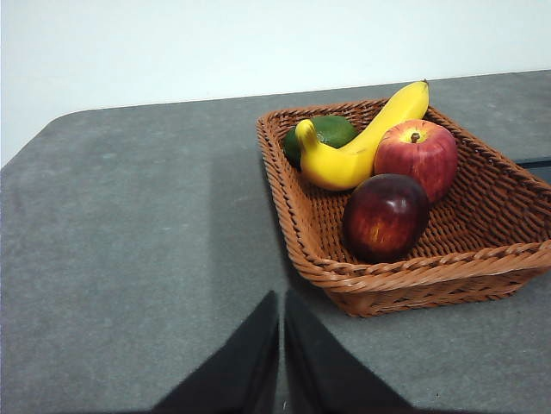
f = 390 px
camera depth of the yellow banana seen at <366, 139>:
38.2 cm.
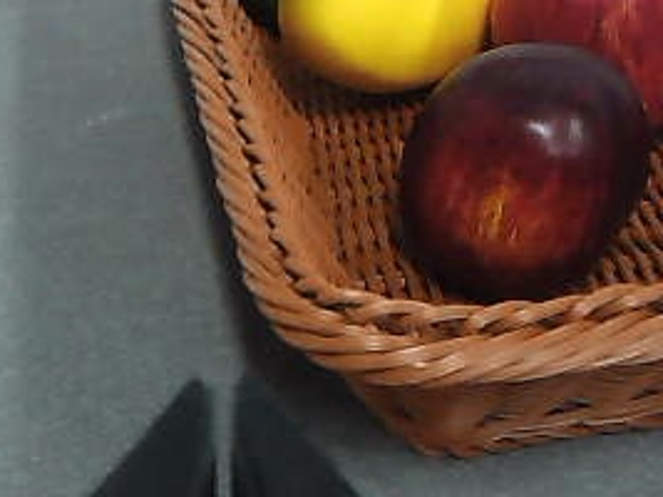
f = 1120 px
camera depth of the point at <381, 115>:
37.8 cm.
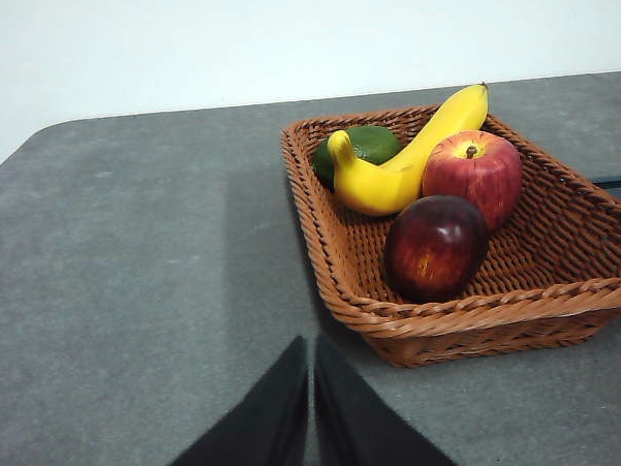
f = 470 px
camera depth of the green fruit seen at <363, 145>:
40.1 cm.
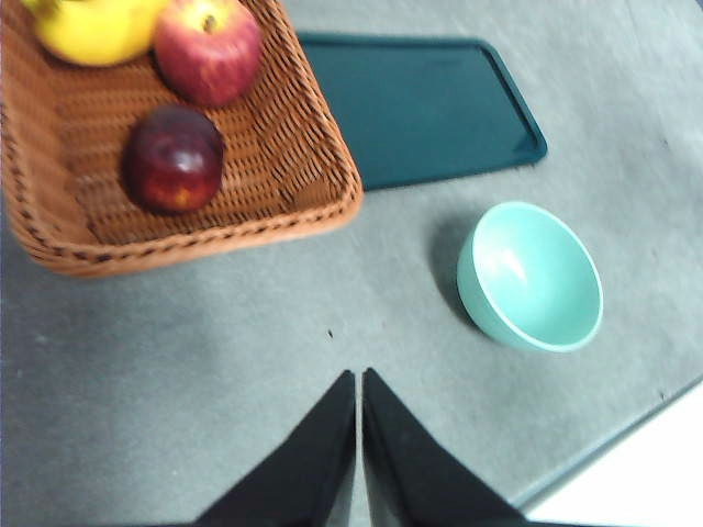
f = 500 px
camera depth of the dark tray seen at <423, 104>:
48.2 cm.
